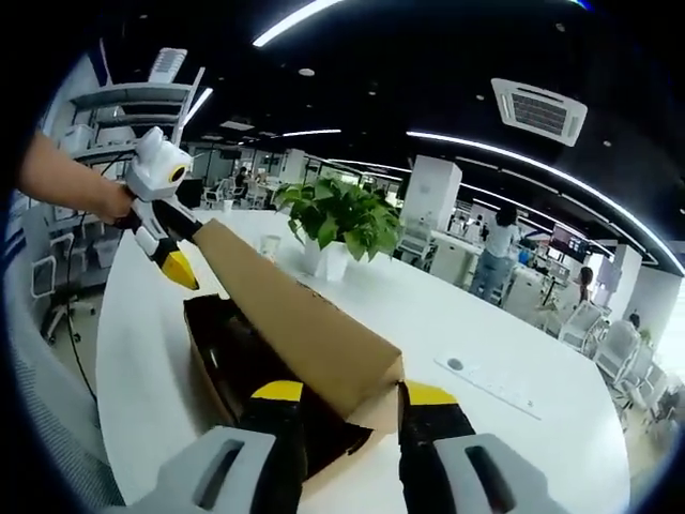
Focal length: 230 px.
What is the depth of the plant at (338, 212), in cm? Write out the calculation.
Physical size ≈ 15.8 cm
Edge pixels: (327, 245), (348, 184)
Size in the image = √((348 - 327)² + (245 - 184)²) = 65 px
Depth = focal length · physical size / size in the image = 230 · 15.8 / 65 = 55.9 cm
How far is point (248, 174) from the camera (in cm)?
541.3
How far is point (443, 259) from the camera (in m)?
3.00
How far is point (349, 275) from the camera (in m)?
0.77
